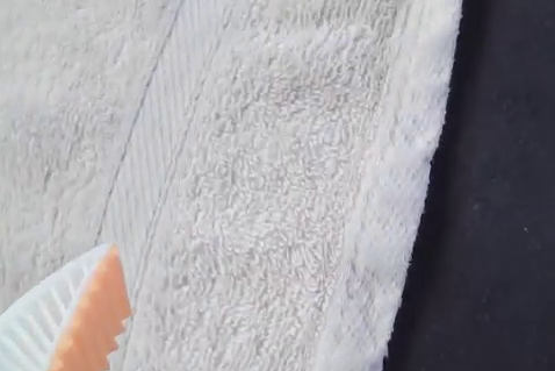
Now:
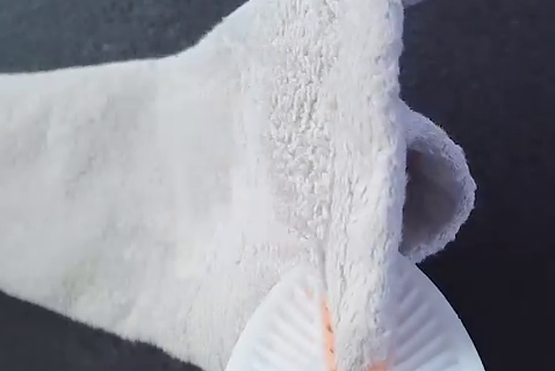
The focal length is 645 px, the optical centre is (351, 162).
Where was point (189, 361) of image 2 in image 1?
out of view
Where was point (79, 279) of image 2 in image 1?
out of view
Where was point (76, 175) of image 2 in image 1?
out of view
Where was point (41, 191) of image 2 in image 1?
out of view
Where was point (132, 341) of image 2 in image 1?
out of view
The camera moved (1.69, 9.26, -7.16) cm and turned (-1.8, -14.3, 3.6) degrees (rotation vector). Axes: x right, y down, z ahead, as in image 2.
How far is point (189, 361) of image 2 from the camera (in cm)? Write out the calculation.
In image 1: out of view, so can't triangulate
Depth by eye ≈ 21.7 cm
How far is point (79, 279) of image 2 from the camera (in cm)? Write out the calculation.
In image 1: out of view, so can't triangulate
Depth by eye ≈ 23.4 cm
